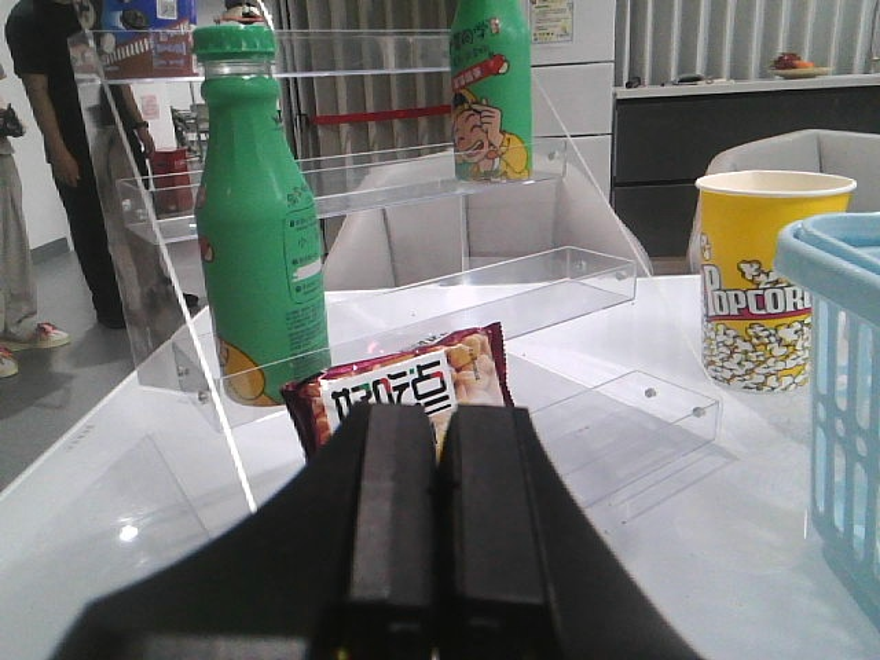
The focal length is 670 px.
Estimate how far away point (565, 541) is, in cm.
7.9
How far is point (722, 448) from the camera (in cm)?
50.8
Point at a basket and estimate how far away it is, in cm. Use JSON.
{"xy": [827, 253], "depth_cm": 32.0}
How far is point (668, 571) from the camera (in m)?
0.388
